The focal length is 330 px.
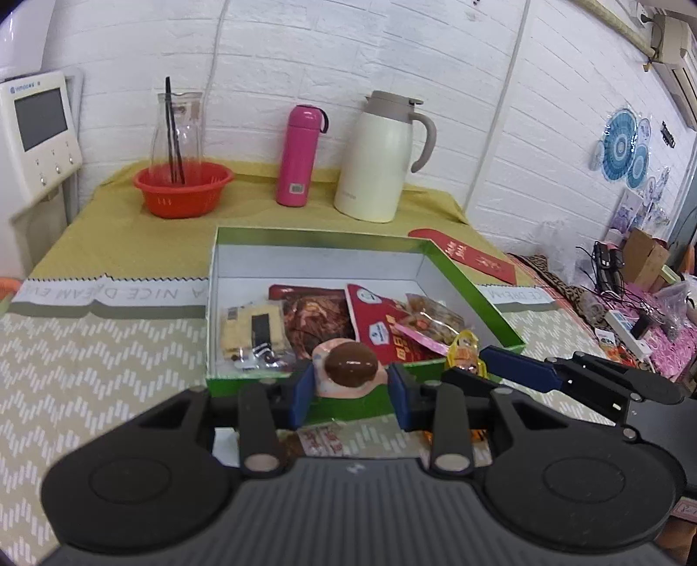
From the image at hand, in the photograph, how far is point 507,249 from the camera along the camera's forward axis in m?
0.981

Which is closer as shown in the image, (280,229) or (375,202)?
(280,229)

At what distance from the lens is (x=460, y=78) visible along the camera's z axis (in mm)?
613

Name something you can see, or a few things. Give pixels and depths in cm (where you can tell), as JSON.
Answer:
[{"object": "brown egg", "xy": [351, 364], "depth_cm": 14.4}, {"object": "green box", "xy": [475, 301], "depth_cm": 35.2}, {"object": "pink flask", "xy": [301, 157], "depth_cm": 56.3}, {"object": "glass carafe", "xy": [190, 138]}, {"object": "cream thermos jug", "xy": [379, 157], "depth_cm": 57.2}, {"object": "red pouch", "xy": [375, 318], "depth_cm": 32.3}]

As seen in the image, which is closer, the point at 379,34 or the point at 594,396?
the point at 594,396

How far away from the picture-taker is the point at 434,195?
0.759m

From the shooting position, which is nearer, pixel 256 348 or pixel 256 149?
pixel 256 348

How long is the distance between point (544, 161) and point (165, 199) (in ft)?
3.224

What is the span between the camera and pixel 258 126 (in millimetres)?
566

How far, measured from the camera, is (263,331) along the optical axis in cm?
27.9

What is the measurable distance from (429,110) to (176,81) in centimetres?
54.5

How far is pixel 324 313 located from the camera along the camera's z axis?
336 mm

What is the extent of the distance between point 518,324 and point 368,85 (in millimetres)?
542

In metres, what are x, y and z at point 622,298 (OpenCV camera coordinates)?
(0.978, 0.035, 0.912)

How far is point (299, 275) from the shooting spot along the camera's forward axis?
397 millimetres

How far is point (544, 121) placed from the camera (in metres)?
0.732

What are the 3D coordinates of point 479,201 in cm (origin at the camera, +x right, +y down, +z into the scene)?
(33.5, -24.5, 83.6)

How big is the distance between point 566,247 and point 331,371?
105.4 centimetres
